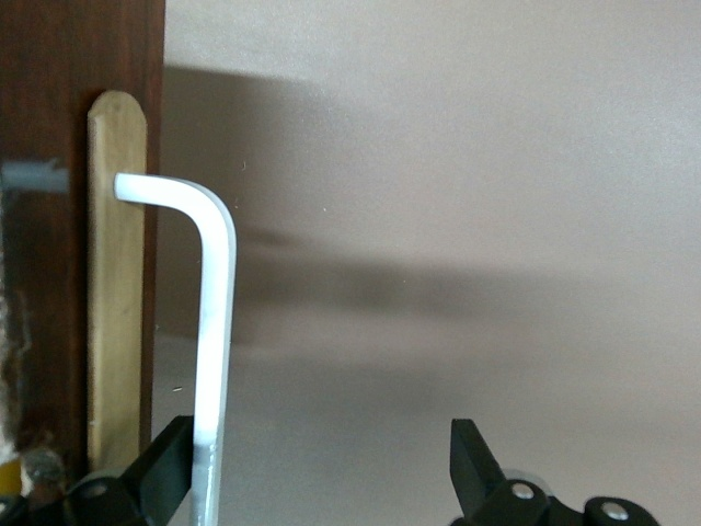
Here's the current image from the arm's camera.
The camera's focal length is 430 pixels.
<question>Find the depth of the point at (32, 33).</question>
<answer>10.1 cm.</answer>
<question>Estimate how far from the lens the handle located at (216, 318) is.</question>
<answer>12.1 cm.</answer>
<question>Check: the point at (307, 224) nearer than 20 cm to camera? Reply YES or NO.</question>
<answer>NO.</answer>
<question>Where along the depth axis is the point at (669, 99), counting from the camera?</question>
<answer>25.3 cm.</answer>
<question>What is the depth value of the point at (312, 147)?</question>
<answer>25.7 cm.</answer>
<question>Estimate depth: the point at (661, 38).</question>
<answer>24.6 cm.</answer>
